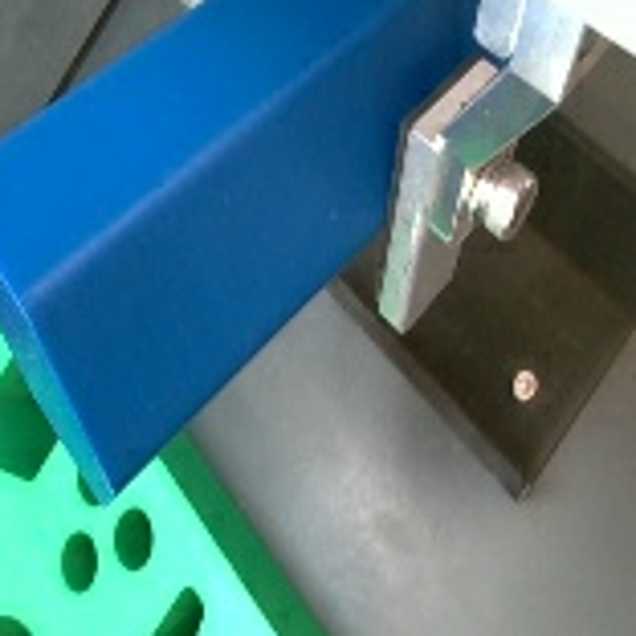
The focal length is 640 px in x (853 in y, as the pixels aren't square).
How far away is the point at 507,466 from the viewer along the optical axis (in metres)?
0.232

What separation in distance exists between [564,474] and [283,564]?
137 mm

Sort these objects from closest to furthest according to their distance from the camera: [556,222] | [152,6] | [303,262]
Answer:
[303,262] → [556,222] → [152,6]

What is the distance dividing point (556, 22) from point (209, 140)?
0.058 m

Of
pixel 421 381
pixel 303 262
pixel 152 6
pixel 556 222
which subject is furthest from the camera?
pixel 152 6

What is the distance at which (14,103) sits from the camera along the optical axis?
394 millimetres

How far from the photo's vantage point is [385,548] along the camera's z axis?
307 mm

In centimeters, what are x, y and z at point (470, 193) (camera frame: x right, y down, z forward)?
(2.8, -1.7, 11.8)

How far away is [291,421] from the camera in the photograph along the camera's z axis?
33.0cm

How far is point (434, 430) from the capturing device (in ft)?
1.012

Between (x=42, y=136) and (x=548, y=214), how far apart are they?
0.242 m

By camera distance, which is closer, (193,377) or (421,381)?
(193,377)

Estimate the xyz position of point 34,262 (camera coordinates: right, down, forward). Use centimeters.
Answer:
(-4.1, -0.6, 8.9)

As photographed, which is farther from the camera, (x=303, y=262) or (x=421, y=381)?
(x=421, y=381)

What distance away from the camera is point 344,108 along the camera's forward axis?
0.402ft

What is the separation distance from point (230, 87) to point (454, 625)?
24.0cm

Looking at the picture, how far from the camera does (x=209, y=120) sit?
0.107m

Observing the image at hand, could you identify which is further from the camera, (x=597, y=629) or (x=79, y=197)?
(x=597, y=629)

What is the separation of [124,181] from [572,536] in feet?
0.818

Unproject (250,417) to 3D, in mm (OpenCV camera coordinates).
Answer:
(-36, 40, 337)

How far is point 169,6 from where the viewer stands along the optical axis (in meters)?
0.392

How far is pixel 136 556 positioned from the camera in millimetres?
307

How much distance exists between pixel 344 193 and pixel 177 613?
0.216m
